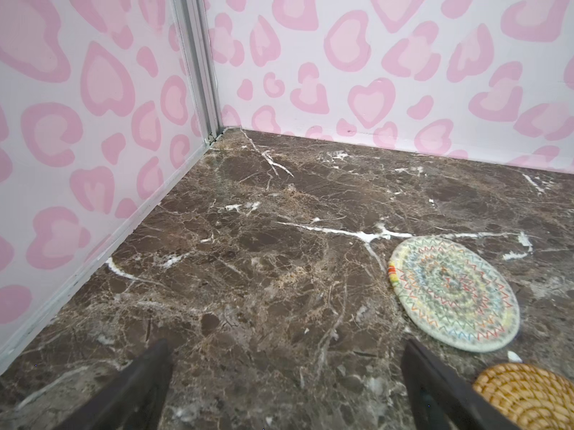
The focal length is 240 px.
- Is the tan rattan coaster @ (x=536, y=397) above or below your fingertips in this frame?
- The tan rattan coaster @ (x=536, y=397) appears below the fingertips in the frame.
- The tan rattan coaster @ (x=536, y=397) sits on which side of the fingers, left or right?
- The lateral correction needed for the tan rattan coaster @ (x=536, y=397) is to the right.
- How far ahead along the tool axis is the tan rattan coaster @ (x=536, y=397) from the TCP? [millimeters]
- The fingertips would draw level with the tan rattan coaster @ (x=536, y=397) after a forward move of 30 millimeters.
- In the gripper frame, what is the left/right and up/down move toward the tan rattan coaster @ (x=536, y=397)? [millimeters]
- The sideways and vertical offset from the gripper's axis to the tan rattan coaster @ (x=536, y=397) is 172 millimeters to the right and 89 millimeters down.
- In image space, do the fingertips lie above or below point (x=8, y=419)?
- In the picture, the fingertips are above point (x=8, y=419).
